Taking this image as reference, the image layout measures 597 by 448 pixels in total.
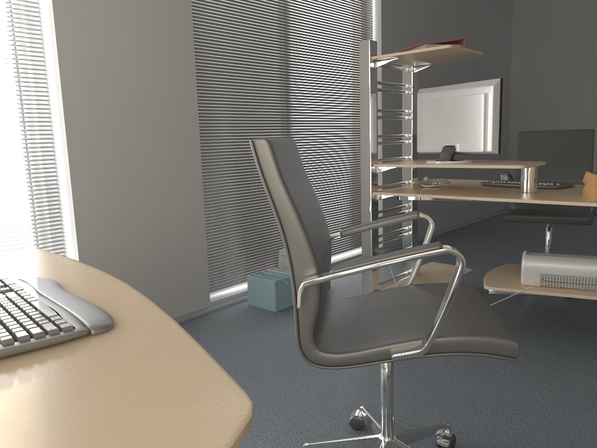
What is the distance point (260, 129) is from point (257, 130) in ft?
0.11

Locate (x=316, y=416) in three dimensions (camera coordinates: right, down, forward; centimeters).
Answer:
(7, 73, 196)

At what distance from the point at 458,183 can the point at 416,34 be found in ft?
7.18

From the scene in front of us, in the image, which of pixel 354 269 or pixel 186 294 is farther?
pixel 186 294

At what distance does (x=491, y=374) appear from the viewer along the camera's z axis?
2.26 metres

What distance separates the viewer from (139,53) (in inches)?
108

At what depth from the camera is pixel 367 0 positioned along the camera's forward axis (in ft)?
14.2

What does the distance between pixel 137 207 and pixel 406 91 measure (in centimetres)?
176

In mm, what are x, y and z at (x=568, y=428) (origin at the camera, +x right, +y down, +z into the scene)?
(957, 724, 1831)

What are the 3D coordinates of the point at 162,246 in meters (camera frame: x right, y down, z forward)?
(-0.77, 0.13, 2.94)

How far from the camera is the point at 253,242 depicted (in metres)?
3.58

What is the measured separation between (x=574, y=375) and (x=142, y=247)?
2200 millimetres

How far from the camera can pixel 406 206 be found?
3324 millimetres

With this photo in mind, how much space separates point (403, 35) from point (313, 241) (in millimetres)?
3872

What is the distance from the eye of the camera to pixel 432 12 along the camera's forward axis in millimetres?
5048

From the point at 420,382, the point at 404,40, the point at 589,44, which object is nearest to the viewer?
the point at 420,382

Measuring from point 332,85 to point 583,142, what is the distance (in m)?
1.84

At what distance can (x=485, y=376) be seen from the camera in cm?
224

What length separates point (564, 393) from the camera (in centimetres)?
208

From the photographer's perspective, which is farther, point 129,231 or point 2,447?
point 129,231

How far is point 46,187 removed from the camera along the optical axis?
2.57 metres

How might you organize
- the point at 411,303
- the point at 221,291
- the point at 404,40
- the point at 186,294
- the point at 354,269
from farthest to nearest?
the point at 404,40 > the point at 221,291 > the point at 186,294 > the point at 411,303 > the point at 354,269

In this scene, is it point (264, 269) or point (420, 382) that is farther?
point (264, 269)
